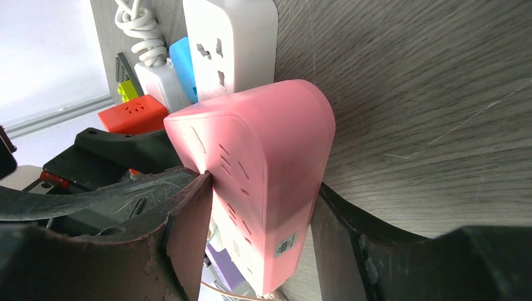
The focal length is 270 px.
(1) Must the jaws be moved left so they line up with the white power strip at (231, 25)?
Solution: yes
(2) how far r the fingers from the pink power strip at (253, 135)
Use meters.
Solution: 0.062 m
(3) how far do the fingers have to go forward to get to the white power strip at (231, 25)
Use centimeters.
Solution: 4.9 cm
